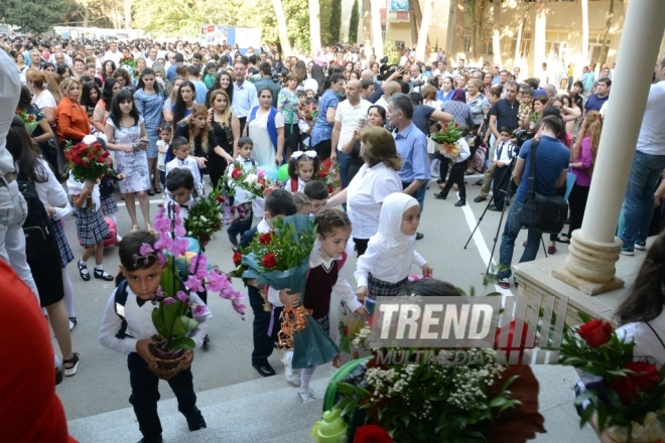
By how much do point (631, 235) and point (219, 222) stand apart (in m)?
4.32

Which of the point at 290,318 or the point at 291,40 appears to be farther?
the point at 291,40

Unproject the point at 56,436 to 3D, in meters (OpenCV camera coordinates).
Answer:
(-0.75, 0.59, 1.48)

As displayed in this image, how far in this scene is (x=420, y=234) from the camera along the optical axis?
7.68 meters

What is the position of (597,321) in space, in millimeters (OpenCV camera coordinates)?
(1047, 395, 2129)

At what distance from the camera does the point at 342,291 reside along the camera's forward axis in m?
3.95

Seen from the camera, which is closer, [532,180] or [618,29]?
[532,180]

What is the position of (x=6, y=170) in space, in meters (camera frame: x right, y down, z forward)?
(-1.85, -0.29, 3.06)

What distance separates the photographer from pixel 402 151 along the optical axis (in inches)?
232

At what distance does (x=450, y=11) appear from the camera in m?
39.5

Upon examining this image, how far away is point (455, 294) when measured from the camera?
7.64 ft

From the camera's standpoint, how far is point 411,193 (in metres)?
5.80

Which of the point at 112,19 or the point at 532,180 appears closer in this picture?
the point at 532,180

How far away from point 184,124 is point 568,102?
6680 millimetres

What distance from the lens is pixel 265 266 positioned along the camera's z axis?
3338mm

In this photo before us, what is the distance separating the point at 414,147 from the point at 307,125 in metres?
4.31

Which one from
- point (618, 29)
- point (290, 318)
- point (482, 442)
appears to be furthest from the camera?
point (618, 29)

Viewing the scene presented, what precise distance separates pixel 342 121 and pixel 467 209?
2.70m

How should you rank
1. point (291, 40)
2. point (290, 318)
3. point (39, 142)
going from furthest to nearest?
point (291, 40) → point (39, 142) → point (290, 318)

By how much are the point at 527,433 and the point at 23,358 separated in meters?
1.55

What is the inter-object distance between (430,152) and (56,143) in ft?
19.8

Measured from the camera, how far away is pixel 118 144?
689 cm

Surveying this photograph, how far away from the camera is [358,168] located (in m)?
7.02
